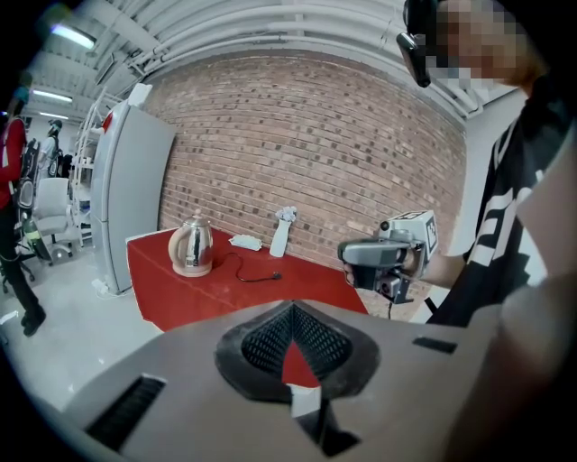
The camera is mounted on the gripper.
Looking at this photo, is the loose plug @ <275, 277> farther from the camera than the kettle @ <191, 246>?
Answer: Yes.
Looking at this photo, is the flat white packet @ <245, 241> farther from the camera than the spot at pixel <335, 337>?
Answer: Yes.
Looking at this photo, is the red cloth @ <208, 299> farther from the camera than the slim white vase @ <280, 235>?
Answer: No.
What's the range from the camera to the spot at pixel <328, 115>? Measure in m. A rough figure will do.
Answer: The camera is 0.78 m from the spot at pixel <328, 115>.
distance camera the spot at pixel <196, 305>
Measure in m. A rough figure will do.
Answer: The depth is 0.33 m.
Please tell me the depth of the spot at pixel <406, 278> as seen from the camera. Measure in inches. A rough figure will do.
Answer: That's 7 in.
